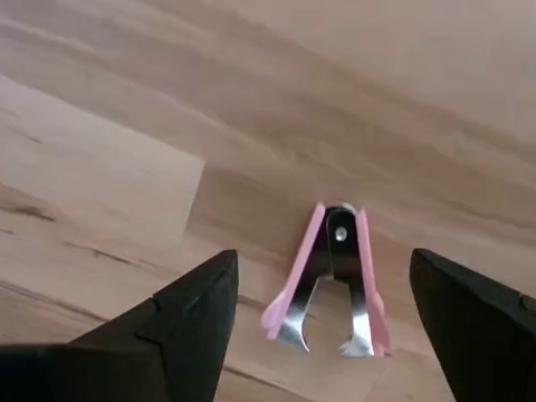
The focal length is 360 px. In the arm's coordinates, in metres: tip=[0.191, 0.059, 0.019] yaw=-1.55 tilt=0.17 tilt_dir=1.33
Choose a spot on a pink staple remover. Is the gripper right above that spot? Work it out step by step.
Pink staple remover: pixel (342, 259)
Where the gripper would land: (336, 225)
Offset right in the image ≈ 0.003 m
Offset up in the image ≈ -0.013 m
Image right, in the arm's axes = (cos(yaw), sin(yaw)) = (cos(-1.55), sin(-1.55)) = (0.021, -1.000)
Image up, in the arm's axes = (-sin(yaw), cos(yaw)) = (1.000, 0.021)
Move = offset right · image right + offset up · image up = 0.003 · (0.021, -1.000) + (-0.013) · (1.000, 0.021) = (-0.013, -0.003) m
Goal = tip + move = (0.191, 0.059) + (-0.013, -0.003) = (0.178, 0.056) m
Length of the move = √((-0.013)² + (-0.003)²) = 0.013 m
Lined up (within 0.02 m)? 0.013 < 0.02, so yes
